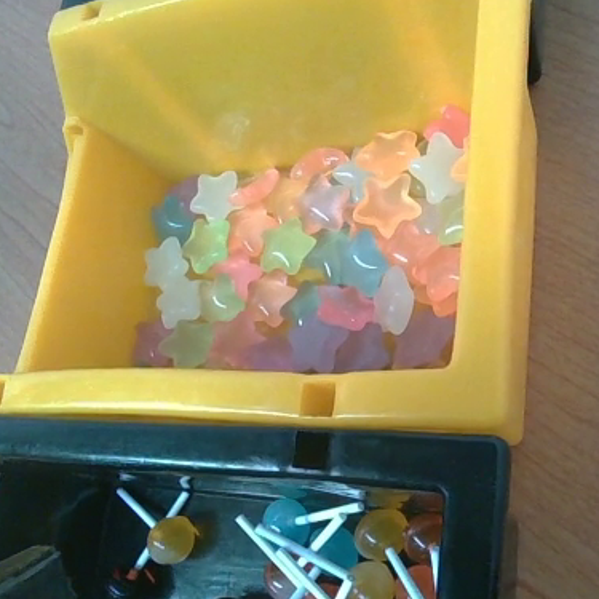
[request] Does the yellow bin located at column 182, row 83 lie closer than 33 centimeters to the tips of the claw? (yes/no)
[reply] yes
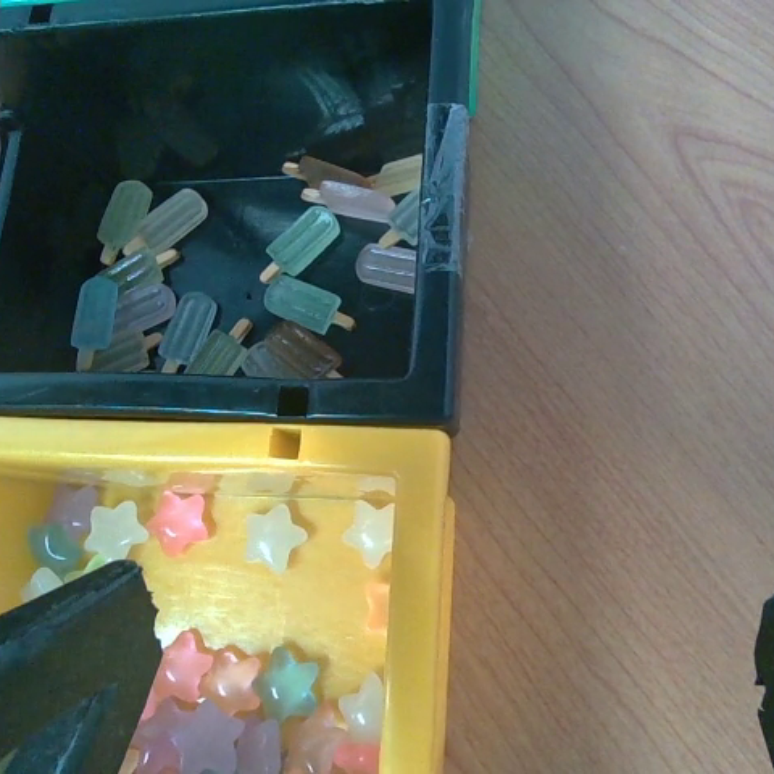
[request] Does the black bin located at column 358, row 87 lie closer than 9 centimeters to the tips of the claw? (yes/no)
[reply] no
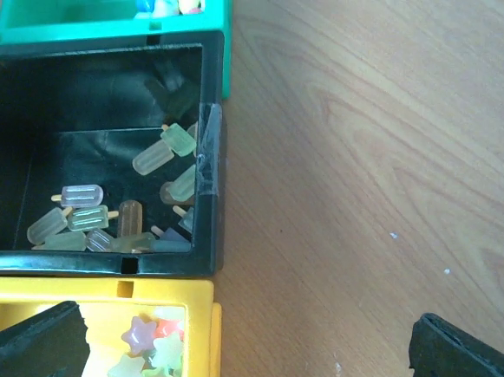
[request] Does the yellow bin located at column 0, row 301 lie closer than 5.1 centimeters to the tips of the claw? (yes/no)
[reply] no
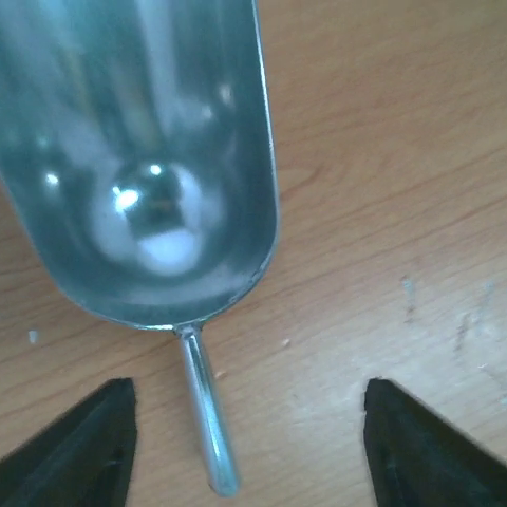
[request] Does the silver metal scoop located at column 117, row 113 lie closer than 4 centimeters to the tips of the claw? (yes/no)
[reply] no
